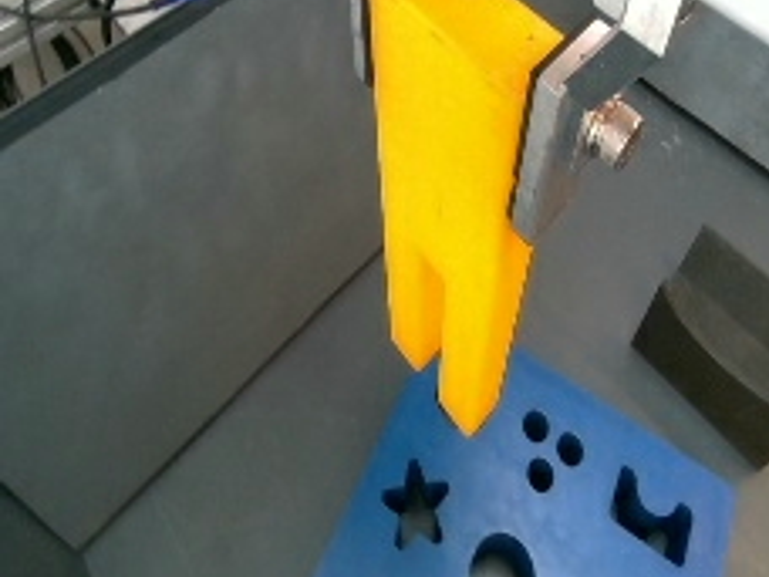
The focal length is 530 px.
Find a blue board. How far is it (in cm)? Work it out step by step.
Position in the image: (608, 541)
Opposite edges: (349, 506), (730, 506)
Apparent span = 730 - 349 = 381 px
Physical span ≈ 25.9 cm
Distance from the camera = focal length * physical span / apparent span = 530 * 25.9 / 381 = 36.0 cm
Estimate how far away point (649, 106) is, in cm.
60.0
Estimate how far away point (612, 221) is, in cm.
52.7
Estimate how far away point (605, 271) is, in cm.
50.0
